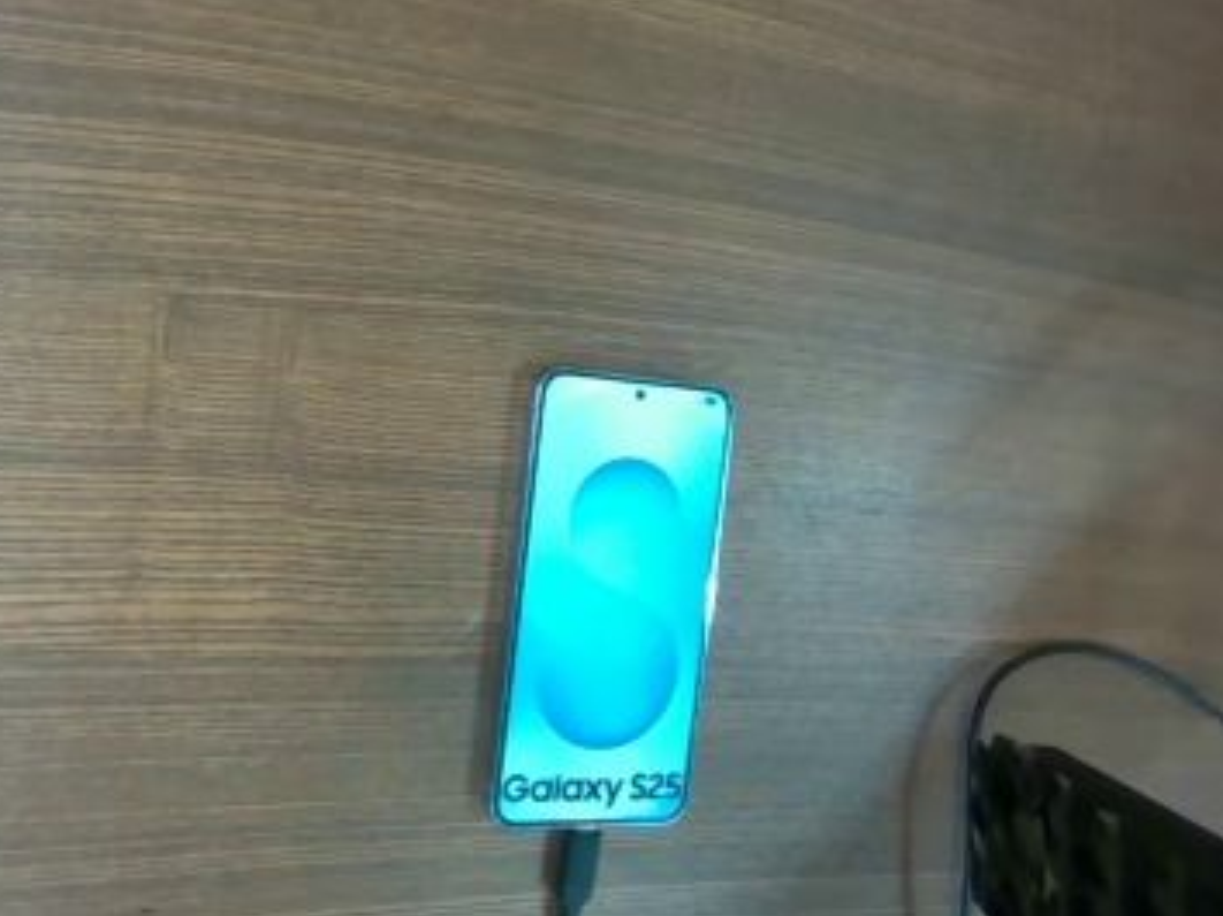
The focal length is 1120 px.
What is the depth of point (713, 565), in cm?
37.6
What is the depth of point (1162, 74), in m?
0.45
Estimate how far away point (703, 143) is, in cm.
37.7
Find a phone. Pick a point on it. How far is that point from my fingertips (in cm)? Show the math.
Where the fingertips would meet: at (463, 794), depth ≈ 9.5 cm
Phone: at (630, 451), depth ≈ 36.4 cm
Forward = object depth - fingertip depth = 36.4 - 9.5 = 26.9 cm
Right of the fingertips ≈ 5.1 cm
Down from the fingertips ≈ -1.7 cm
Total distance = sqrt(forward^2 + right^2 + down^2) = sqrt(26.9^2 + 5.1^2 + (-1.7)^2) = 27.4 cm
